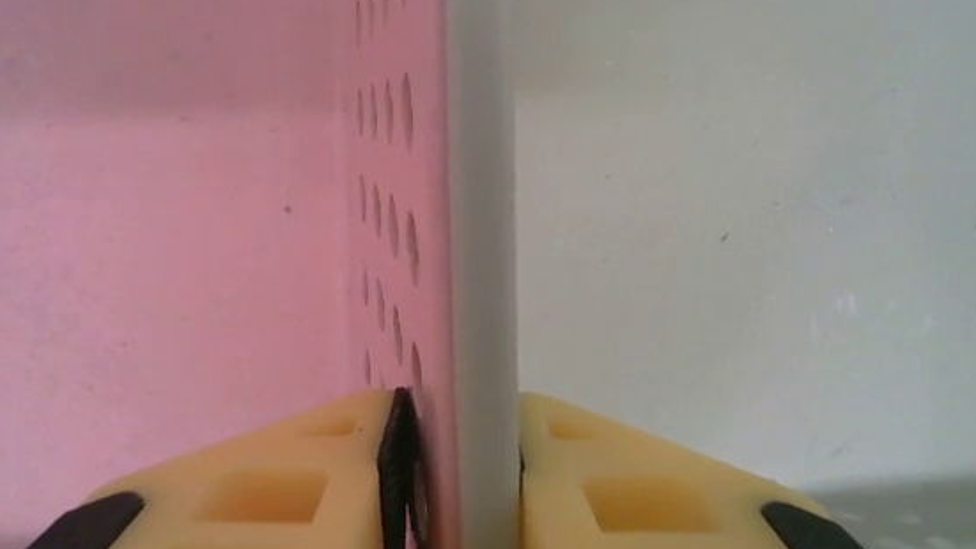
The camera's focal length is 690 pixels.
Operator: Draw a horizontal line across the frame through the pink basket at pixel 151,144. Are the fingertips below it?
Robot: yes
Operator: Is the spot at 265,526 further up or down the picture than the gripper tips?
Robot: down
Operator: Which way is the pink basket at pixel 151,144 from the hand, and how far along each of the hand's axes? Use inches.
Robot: 2.3 inches to the left, 0.8 inches up, 1.9 inches forward
